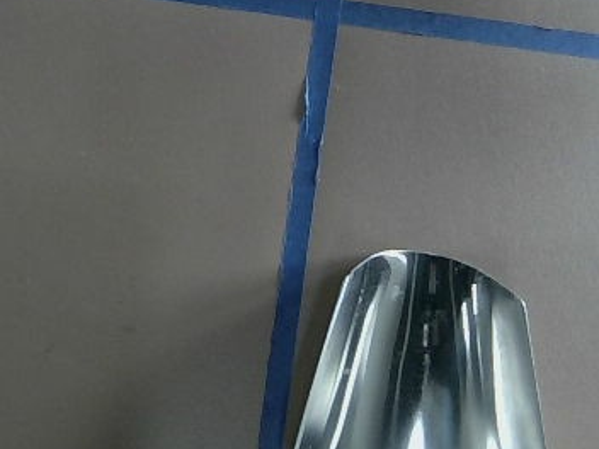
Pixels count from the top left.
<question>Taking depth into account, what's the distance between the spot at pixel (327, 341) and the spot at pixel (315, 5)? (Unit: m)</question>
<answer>0.134 m</answer>
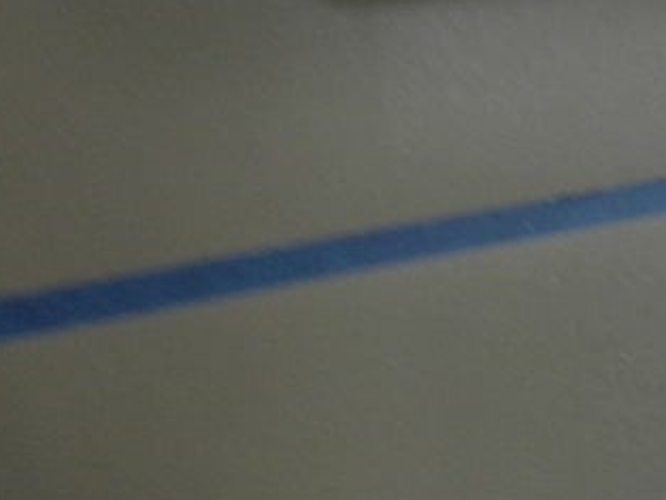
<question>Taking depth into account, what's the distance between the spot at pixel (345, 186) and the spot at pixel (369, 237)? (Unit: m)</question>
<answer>0.016 m</answer>
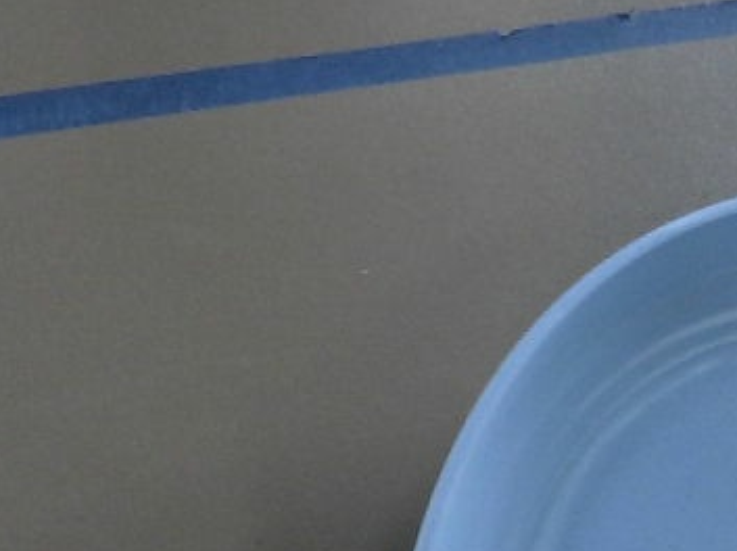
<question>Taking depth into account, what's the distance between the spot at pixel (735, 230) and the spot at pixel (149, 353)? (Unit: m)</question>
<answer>0.114 m</answer>
